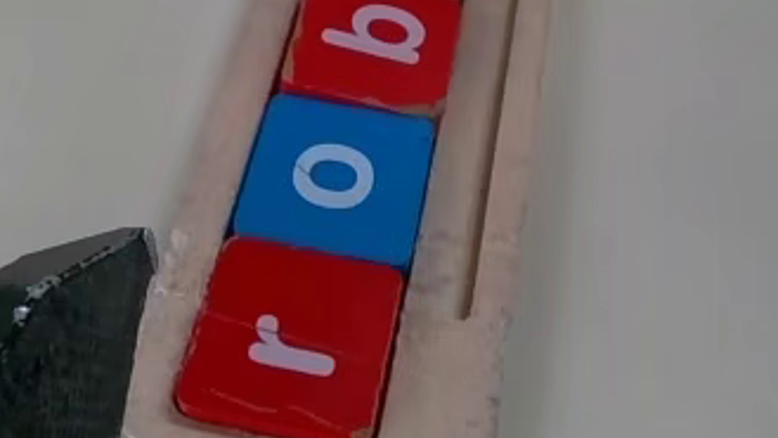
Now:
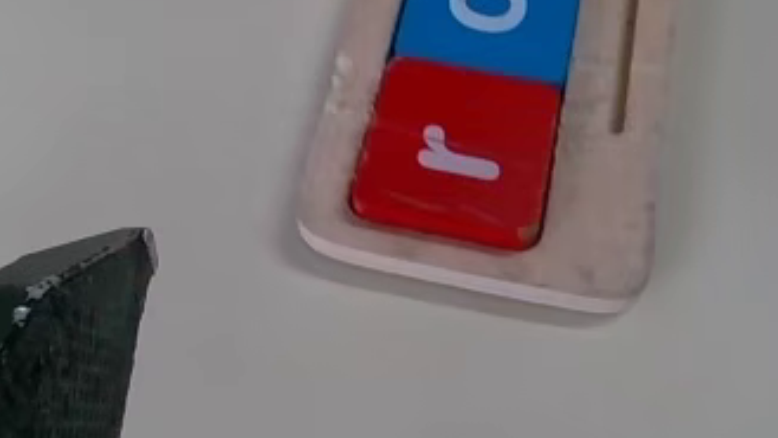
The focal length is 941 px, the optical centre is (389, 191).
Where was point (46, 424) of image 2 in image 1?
on the gripper
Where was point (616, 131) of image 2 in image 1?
[461, 317]
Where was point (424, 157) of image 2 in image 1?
[255, 351]
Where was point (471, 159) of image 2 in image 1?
[306, 353]
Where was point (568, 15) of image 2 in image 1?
[416, 190]
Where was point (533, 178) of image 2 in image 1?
[370, 373]
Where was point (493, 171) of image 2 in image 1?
[328, 366]
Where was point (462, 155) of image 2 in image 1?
[296, 348]
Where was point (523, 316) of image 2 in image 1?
out of view
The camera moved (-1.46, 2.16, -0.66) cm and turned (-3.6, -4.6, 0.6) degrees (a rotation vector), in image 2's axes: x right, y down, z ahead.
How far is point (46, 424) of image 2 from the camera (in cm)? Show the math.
Same point in image 1: it moves with the camera, so can't triangulate
Depth ≈ 7.4 cm
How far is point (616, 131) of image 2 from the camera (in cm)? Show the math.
Same point in image 1: (461, 317)
Lens distortion: small
Corrected for the turn = (461, 317) rotated by (3.6, 4.6, -0.6) degrees = (538, 257)
Shift in y = 257 − 131 = 126 px
Pixels from centre = 257 − 191 = 66 px
Depth = (focal length × move down − pixels from centre × move ahead) ÷ shift = (941 × 2.16 − 66 × (-0.66)) ÷ 126 = (2032.56 − (-43.56)) ÷ 126 = 2076.12 ÷ 126 = 16.5 cm
